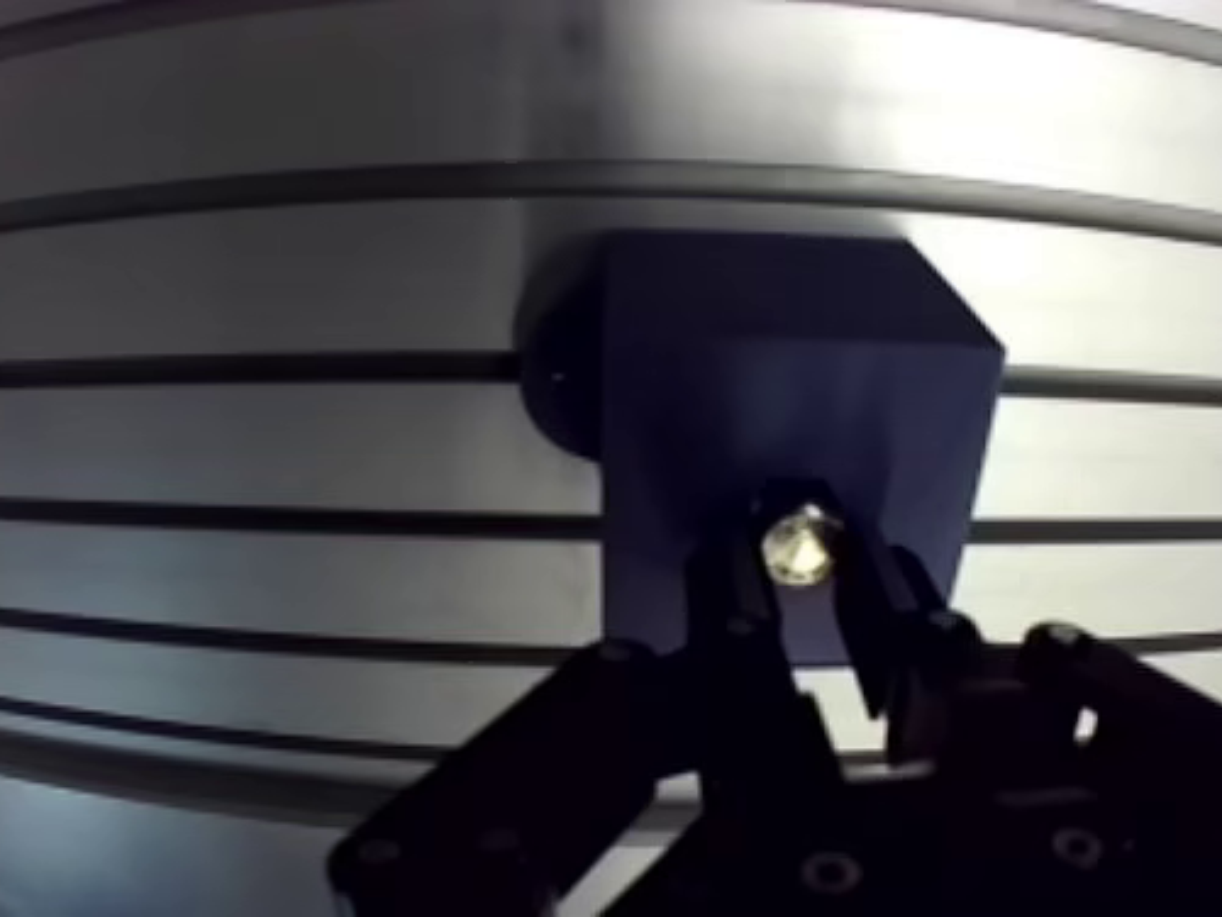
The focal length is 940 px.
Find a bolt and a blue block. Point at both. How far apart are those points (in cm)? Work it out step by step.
Bolt: at (801, 542), depth ≈ 16.9 cm
Blue block: at (789, 403), depth ≈ 16.8 cm
Gap across the image ≈ 2.5 cm
Depth gap = 16.9 − 16.8 = 0.1 cm
Straight-line distance = √(gap across the image² + depth gap²) = √(2.5² + 0.1²) = 2.5 cm
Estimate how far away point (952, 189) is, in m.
0.220
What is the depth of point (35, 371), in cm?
24.7
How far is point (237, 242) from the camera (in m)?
0.222
